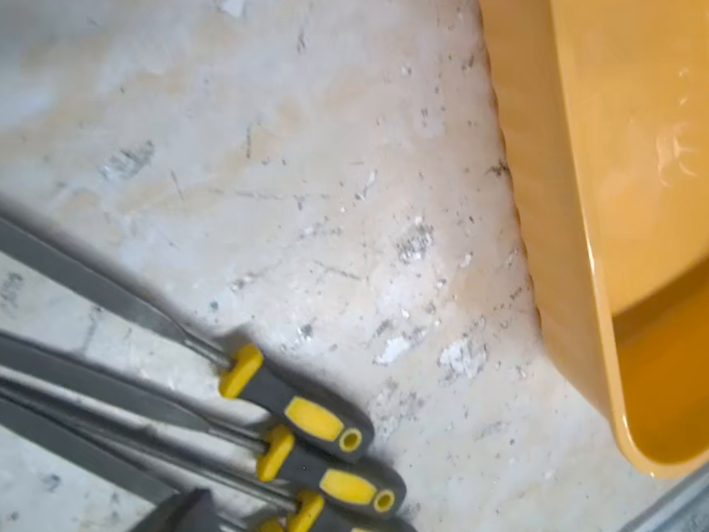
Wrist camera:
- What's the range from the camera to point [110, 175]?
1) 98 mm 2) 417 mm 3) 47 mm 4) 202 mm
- 4
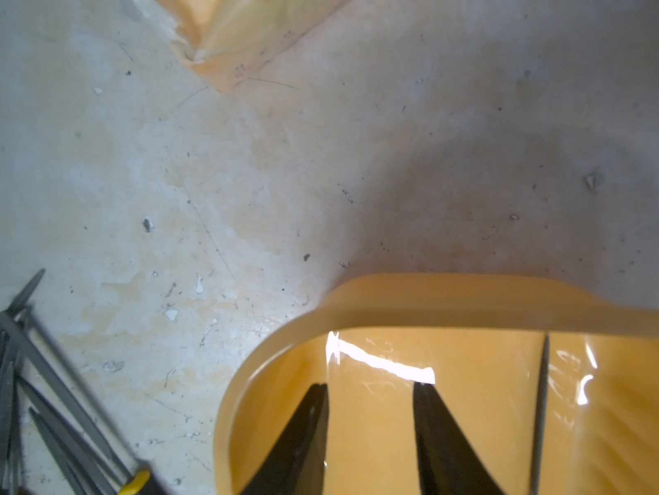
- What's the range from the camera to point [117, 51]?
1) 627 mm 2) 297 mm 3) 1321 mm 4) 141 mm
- 4
